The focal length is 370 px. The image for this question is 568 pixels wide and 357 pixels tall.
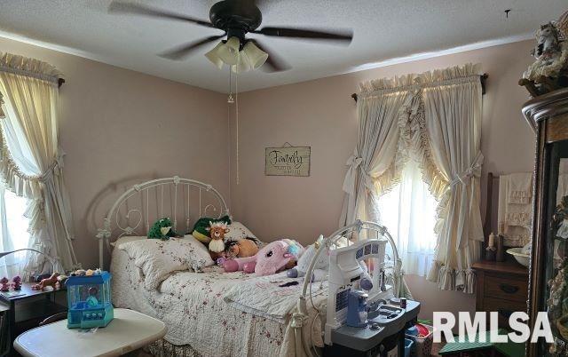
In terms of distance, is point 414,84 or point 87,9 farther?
point 414,84

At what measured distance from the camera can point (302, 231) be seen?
13.2 feet

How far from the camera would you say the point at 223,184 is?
4.50 m

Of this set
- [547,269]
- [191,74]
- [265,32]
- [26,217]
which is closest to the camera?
[547,269]

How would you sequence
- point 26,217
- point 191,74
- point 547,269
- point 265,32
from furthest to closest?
point 191,74 > point 26,217 > point 265,32 > point 547,269

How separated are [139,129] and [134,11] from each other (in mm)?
1985

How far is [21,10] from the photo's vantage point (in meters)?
2.34

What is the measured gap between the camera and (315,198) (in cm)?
390

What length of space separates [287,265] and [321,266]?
352 millimetres

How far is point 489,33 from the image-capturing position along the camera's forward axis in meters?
2.63

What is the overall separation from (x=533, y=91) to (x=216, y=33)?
211 centimetres

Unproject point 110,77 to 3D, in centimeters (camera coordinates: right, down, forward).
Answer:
(-161, -93, 344)

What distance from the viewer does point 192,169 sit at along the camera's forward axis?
13.6ft

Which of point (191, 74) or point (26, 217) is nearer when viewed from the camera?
point (26, 217)

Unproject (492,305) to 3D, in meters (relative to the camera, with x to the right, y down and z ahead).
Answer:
(1.39, 0.85, 2.47)

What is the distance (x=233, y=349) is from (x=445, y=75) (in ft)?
8.56

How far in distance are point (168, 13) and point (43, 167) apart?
5.97 feet

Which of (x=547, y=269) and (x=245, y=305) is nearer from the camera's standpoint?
(x=547, y=269)

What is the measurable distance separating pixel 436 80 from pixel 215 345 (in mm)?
2645

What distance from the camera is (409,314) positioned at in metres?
2.45

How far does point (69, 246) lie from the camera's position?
10.0ft

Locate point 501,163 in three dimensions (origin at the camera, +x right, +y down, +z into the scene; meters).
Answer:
(1.67, -0.11, 2.85)

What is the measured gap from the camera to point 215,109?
4395mm
